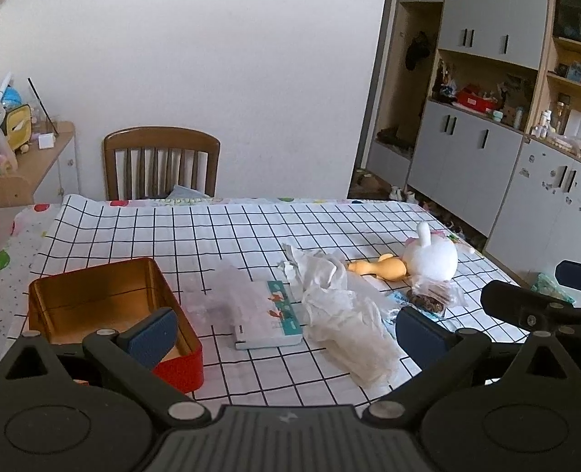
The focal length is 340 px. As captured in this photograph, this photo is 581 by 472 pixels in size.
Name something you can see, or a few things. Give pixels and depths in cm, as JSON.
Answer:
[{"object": "wooden chair", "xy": [161, 164], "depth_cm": 126.2}, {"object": "small snack packet", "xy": [430, 296], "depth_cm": 51.1}, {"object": "tissue pack", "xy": [266, 320], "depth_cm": 42.8}, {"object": "white plush toy", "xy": [431, 258], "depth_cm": 55.1}, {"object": "yellow rubber duck", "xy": [378, 267], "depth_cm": 57.4}]

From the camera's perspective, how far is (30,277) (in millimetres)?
417

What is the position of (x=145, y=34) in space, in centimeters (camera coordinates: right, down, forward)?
(-53.3, -73.9, 102.1)

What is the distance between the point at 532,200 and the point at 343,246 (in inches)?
74.06

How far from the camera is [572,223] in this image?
155.4cm

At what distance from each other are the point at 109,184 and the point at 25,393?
133.7 centimetres

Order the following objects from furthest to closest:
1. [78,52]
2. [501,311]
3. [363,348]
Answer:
[78,52] → [363,348] → [501,311]

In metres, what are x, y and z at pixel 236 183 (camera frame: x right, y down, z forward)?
(-0.236, -0.229, 1.481)

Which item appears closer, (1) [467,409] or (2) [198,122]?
(1) [467,409]

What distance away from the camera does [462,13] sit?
201.5 centimetres

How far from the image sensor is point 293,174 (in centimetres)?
156.9

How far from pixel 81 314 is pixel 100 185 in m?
1.017

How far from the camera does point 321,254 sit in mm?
590

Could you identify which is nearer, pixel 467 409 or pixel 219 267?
pixel 467 409

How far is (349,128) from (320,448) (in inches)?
64.23

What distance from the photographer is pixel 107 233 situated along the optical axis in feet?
1.875

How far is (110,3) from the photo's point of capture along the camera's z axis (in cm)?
89.9

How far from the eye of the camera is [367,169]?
3419 millimetres
